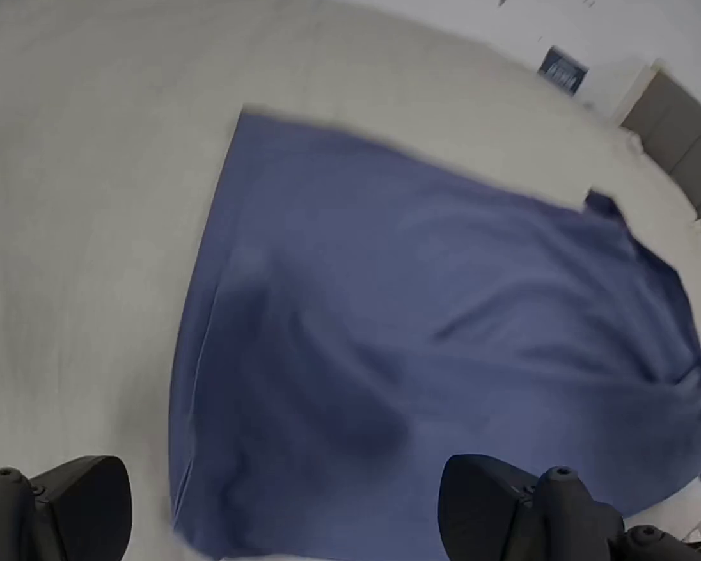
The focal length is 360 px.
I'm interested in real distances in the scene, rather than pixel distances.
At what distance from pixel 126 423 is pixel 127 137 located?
227mm

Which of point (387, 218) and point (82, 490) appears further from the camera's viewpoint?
point (387, 218)

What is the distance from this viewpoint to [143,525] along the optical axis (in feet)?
0.401

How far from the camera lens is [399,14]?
90.0cm

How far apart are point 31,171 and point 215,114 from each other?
168 millimetres

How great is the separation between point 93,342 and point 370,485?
16.7 centimetres

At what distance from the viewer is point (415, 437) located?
193 mm

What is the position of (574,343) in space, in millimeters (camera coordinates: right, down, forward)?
(202, 53, 286)

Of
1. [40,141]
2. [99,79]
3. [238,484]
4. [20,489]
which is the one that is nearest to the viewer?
[20,489]

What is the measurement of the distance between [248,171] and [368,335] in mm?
152

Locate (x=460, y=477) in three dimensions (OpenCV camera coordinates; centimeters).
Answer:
(3.4, 5.6, 9.4)

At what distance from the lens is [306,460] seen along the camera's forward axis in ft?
0.546

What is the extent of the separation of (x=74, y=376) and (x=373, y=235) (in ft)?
0.706

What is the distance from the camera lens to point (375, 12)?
0.751 meters

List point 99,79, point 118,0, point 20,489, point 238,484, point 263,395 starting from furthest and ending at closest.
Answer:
point 118,0
point 99,79
point 263,395
point 238,484
point 20,489

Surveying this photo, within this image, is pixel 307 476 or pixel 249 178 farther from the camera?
pixel 249 178

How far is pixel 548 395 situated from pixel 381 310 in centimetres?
14.9

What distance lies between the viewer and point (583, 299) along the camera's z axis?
0.326 m

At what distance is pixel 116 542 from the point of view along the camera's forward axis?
65 mm

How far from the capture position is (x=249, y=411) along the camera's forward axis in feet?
0.555

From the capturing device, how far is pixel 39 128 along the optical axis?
220 millimetres

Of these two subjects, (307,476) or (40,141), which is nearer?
(307,476)

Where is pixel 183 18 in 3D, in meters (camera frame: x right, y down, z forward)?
(-0.232, -0.404, 0.415)
